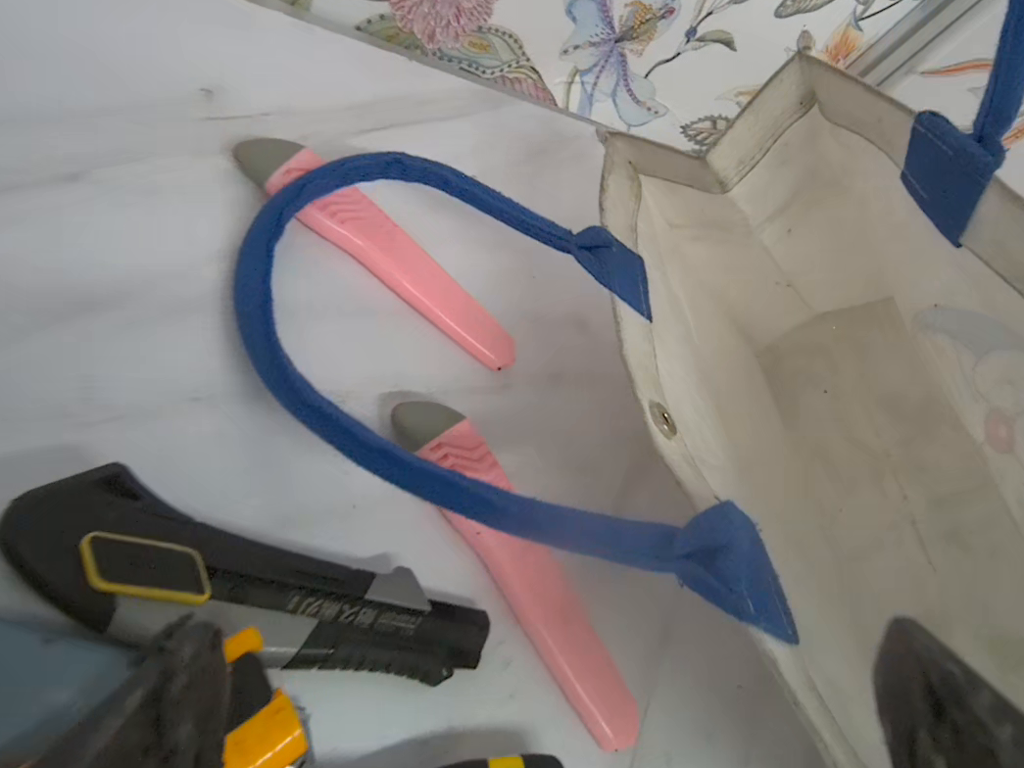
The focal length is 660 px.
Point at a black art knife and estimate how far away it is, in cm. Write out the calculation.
Position in the image: (255, 589)
Edges: (4, 511), (450, 674)
Apparent size = sqrt((450 - 4)^2 + (674 - 511)^2) = 475 px
Physical size ≈ 14.0 cm
Distance = focal length * physical size / apparent size = 660 * 14.0 / 475 = 19.5 cm
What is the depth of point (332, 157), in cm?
34.1
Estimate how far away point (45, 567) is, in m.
0.169
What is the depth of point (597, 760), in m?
0.261
